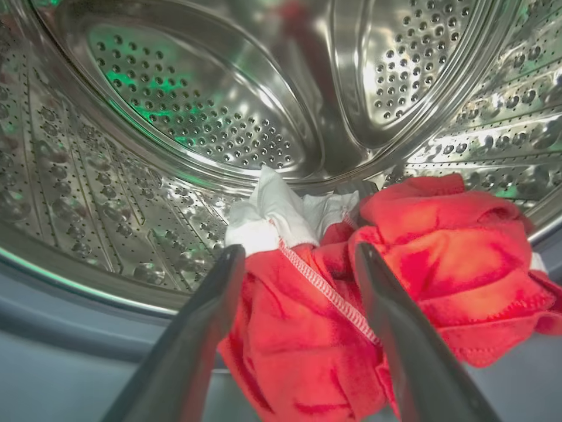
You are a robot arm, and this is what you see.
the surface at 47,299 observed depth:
149 millimeters
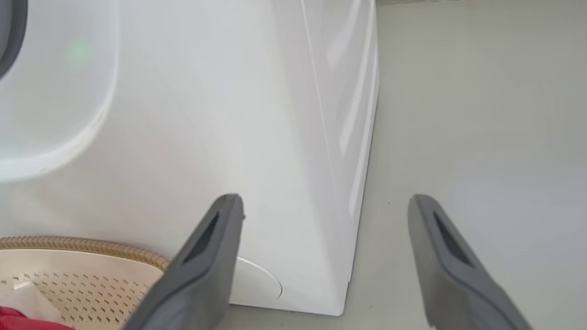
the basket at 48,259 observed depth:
413 millimeters
